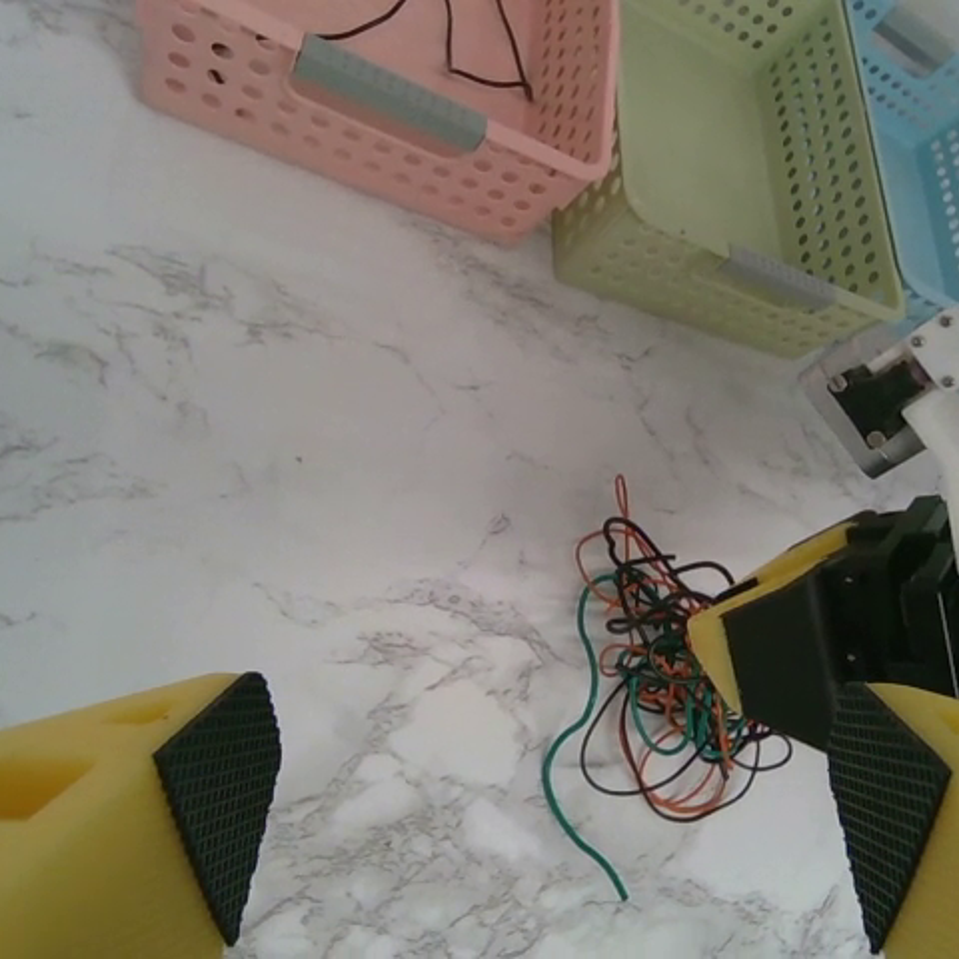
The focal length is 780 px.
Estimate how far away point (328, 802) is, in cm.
29.7
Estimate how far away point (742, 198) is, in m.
0.56
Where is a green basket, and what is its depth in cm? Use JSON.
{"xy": [736, 220], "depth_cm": 54.5}
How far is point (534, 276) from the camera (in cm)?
43.6
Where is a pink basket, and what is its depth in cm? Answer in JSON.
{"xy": [366, 110], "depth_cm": 33.0}
